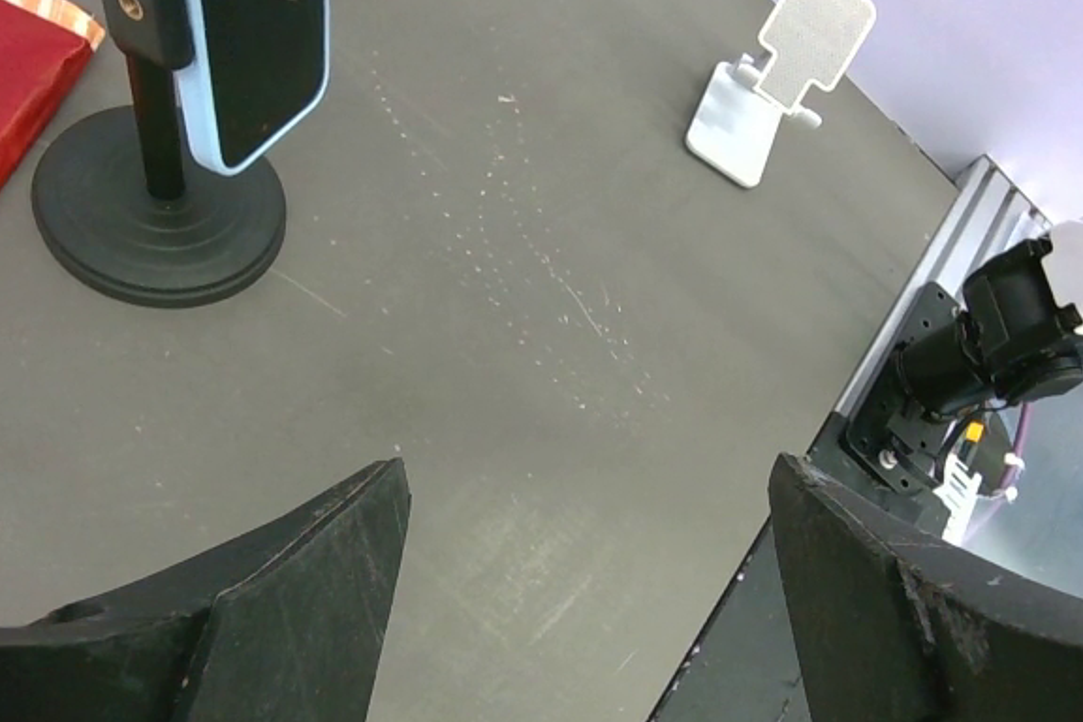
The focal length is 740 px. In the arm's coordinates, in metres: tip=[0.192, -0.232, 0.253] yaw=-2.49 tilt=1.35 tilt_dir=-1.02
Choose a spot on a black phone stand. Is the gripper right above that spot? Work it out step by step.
Black phone stand: at (151, 230)
Spot straight below the gripper: (393, 626)
Gap right in the image ≈ -0.140 m
Gap up in the image ≈ 0.171 m
Image right, in the arm's axes = (cos(yaw), sin(yaw)) = (cos(-2.49), sin(-2.49)) = (-0.795, -0.606)
Image up, in the arm's axes = (-sin(yaw), cos(yaw)) = (0.606, -0.795)
Move = gap right * image right + gap up * image up = -0.140 * (-0.795, -0.606) + 0.171 * (0.606, -0.795) = (0.215, -0.051) m
Goal = tip + move = (0.192, -0.232) + (0.215, -0.051) = (0.407, -0.283) m
Distance to move = sqrt(0.215^2 + (-0.051)^2) = 0.221 m
Lined up (within 0.02 m)? 0.221 >= 0.02, so no
